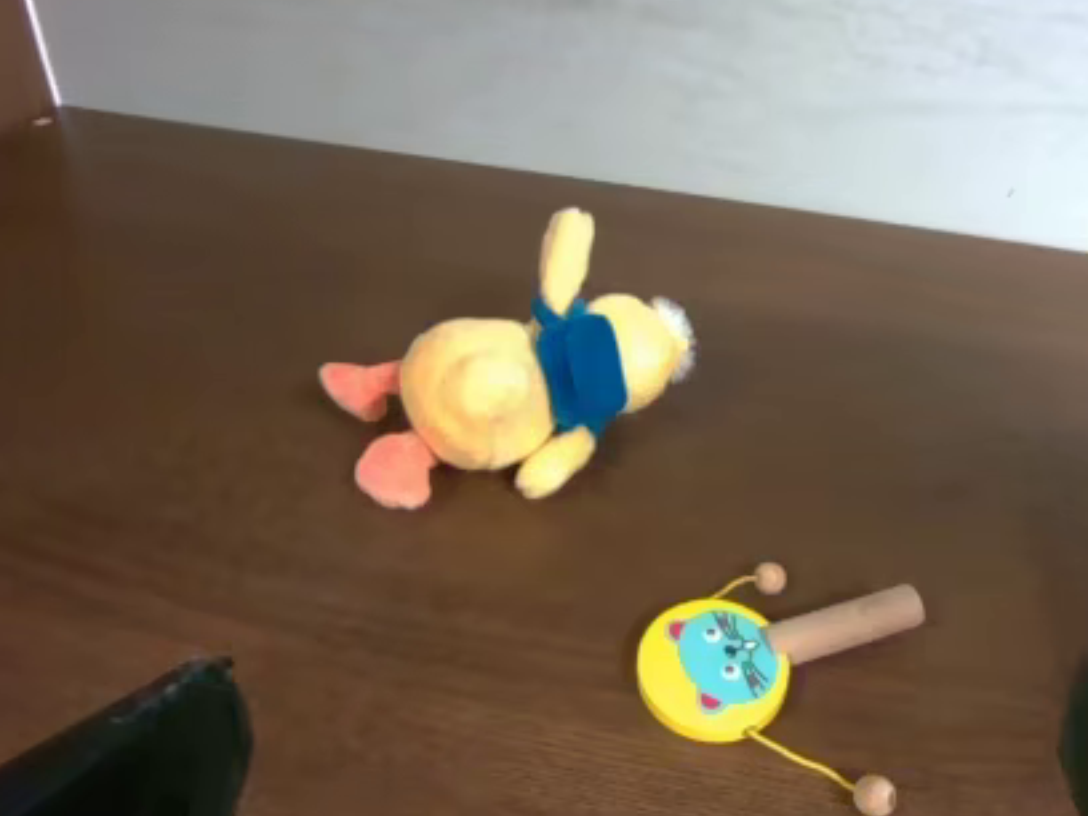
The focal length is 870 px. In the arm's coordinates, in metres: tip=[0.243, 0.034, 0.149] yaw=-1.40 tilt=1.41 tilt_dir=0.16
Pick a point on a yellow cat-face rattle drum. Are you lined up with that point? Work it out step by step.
Yellow cat-face rattle drum: pixel (716, 657)
Going straight down, the gripper lands: below the image
Error right in the image ~ 0.033 m
Error up in the image ~ 0.122 m
Image right, in the arm's axes = (cos(yaw), sin(yaw)) = (cos(-1.40), sin(-1.40)) = (0.170, -0.985)
Image up, in the arm's axes = (-sin(yaw), cos(yaw)) = (0.985, 0.170)
Move = error right * image right + error up * image up = 0.033 * (0.170, -0.985) + 0.122 * (0.985, 0.170) = (0.126, -0.012) m
Goal = tip + move = (0.243, 0.034) + (0.126, -0.012) = (0.369, 0.022) m
Distance to move = sqrt(0.126**2 + (-0.012)**2) = 0.127 m
Lined up (within 0.02 m)? 0.127 >= 0.02, so no
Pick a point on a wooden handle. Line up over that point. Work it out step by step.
Wooden handle: pixel (846, 625)
Going straight down, the gripper lands: below the image
Error right in the image ~ 0.079 m
Error up in the image ~ 0.139 m
Image right, in the arm's axes = (cos(yaw), sin(yaw)) = (cos(-1.40), sin(-1.40)) = (0.170, -0.985)
Image up, in the arm's axes = (-sin(yaw), cos(yaw)) = (0.985, 0.170)
Move = error right * image right + error up * image up = 0.079 * (0.170, -0.985) + 0.139 * (0.985, 0.170) = (0.150, -0.054) m
Goal = tip + move = (0.243, 0.034) + (0.150, -0.054) = (0.393, -0.020) m
Distance to move = sqrt(0.150**2 + (-0.054)**2) = 0.159 m
Lined up already (within 0.02 m)? 0.159 >= 0.02, so no
